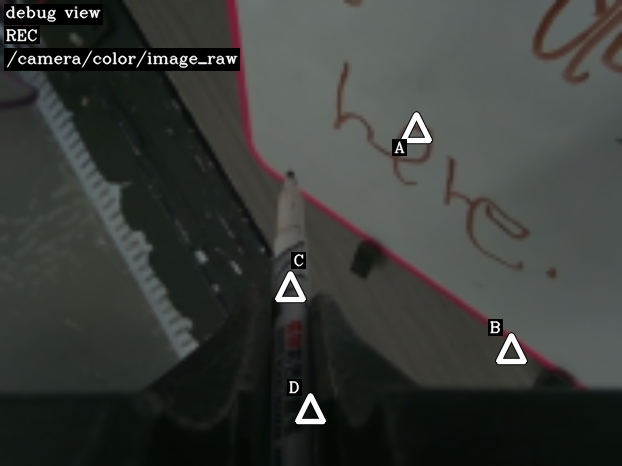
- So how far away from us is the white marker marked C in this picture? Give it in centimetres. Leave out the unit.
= 14.3
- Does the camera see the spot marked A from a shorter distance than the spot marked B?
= Yes
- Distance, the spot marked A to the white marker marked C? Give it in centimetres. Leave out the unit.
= 14.5
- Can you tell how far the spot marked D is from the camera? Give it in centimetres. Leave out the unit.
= 11.0
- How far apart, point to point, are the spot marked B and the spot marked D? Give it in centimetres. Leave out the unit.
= 29.5
